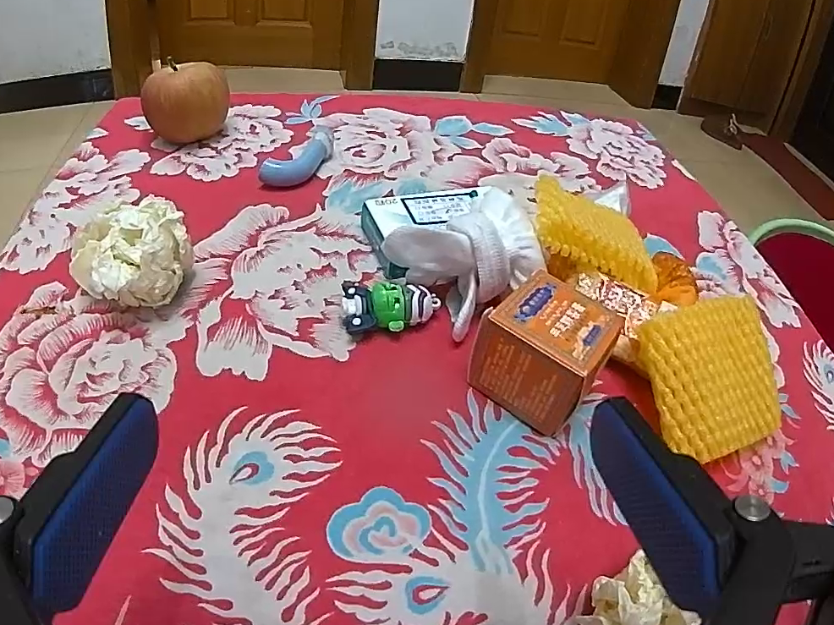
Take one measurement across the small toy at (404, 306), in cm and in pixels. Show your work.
True size ≈ 4.6 cm
Endpoints: (343, 308), (438, 306)
Size in the image = √((438 - 343)² + (308 - 306)²) = 95 px
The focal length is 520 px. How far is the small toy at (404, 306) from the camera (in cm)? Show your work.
Distance = focal length × true size / size in the image = 520 × 4.6 / 95 = 25.2 cm
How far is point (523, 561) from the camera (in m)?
0.165
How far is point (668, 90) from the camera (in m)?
2.141
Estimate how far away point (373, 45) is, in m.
1.820
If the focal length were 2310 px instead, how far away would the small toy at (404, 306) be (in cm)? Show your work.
Distance = focal length × true size / size in the image = 2310 × 4.6 / 95 = 111.9 cm
